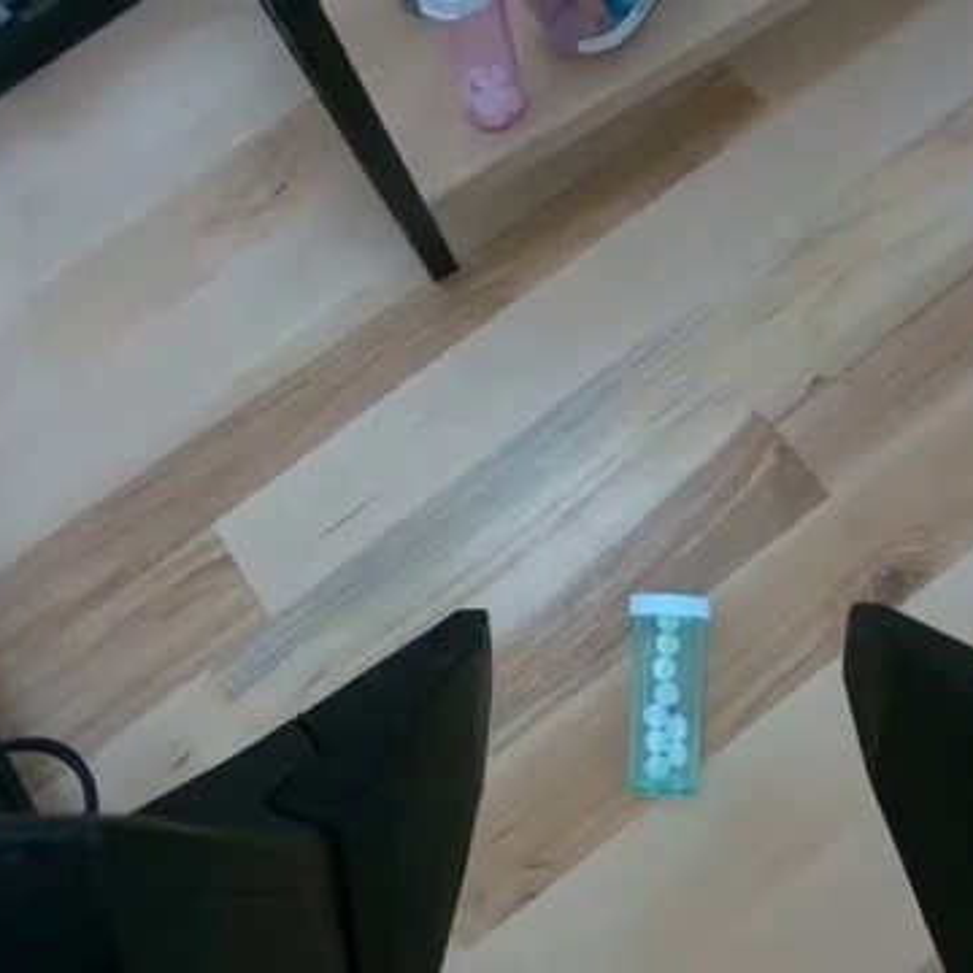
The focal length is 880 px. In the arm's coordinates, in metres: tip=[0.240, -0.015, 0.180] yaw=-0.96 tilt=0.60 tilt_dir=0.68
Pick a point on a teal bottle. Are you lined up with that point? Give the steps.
Teal bottle: pixel (663, 709)
Where the gripper would land if lowered vertically: (648, 693)
Gap right in the picture ≈ 0.005 m
Gap up in the picture ≈ -0.005 m
Picture right, in the arm's axes = (cos(yaw), sin(yaw)) = (cos(-0.96), sin(-0.96)) = (0.574, -0.819)
Picture up, in the arm's axes = (-sin(yaw), cos(yaw)) = (0.819, 0.574)
Move = gap right × picture right + gap up × picture up = 0.005 × (0.574, -0.819) + (-0.005) × (0.819, 0.574) = (-0.001, -0.007) m
New position = tip + move = (0.240, -0.015) + (-0.001, -0.007) = (0.239, -0.022) m
Distance to move = √((-0.001)² + (-0.007)²) = 0.007 m
Lined up (within 0.02 m)? 0.007 < 0.02, so yes
